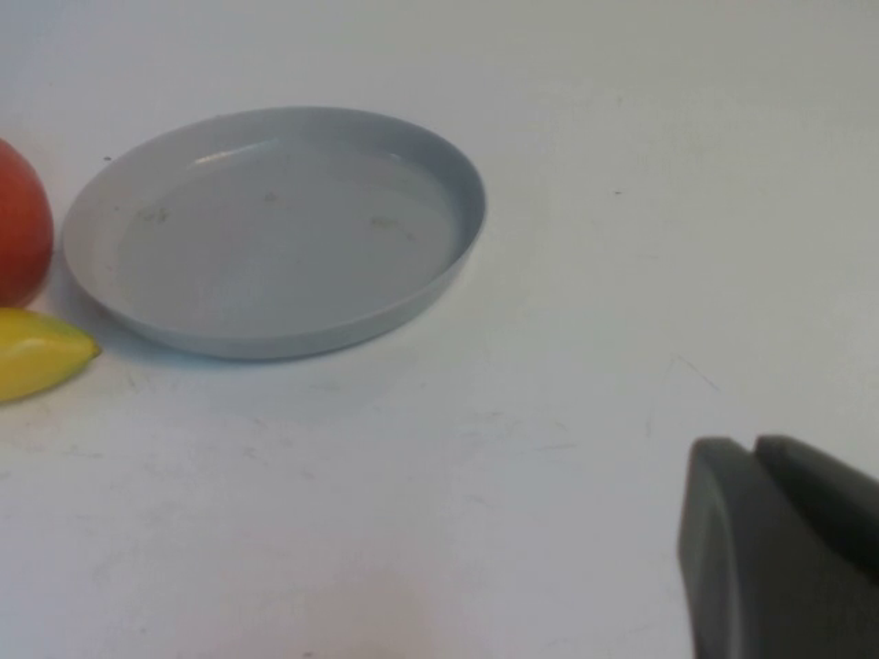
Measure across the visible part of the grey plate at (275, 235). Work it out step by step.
Actual size ≈ 18.1 cm
Edges: (65, 261), (484, 208)
Size in pixels = √((484 − 65)² + (261 − 208)²) = 422 px
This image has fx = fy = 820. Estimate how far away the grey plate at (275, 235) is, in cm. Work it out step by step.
Distance from the camera = focal length × actual size / size in pixels = 820 × 18.1 / 422 = 35.2 cm
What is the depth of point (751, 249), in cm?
37.2
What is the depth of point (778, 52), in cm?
52.6
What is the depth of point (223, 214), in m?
0.39
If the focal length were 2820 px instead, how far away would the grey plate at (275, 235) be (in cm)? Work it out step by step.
Distance from the camera = focal length × actual size / size in pixels = 2820 × 18.1 / 422 = 121.0 cm
